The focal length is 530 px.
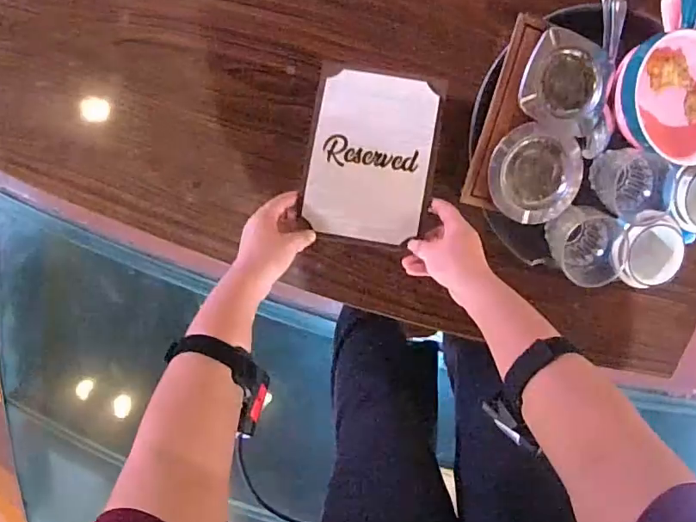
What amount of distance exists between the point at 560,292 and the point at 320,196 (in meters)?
0.33

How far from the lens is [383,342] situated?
0.96 meters

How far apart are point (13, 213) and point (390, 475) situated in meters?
1.10

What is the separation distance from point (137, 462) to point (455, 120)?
519 mm

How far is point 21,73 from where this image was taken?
0.62 meters

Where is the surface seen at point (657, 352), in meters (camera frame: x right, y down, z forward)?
(0.441, 0.149, 0.666)

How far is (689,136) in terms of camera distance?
522mm

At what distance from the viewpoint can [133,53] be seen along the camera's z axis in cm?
61.0

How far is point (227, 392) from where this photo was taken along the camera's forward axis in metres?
0.41

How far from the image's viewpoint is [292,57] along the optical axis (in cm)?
60.1

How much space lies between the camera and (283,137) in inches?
24.76

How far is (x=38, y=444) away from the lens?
1.43 meters

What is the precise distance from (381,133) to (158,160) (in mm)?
293

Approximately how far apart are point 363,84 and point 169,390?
372mm

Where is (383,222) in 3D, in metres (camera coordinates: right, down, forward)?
(0.039, -0.043, 0.581)

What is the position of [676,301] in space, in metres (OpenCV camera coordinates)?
(0.457, 0.072, 0.640)

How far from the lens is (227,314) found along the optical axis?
1.494 ft
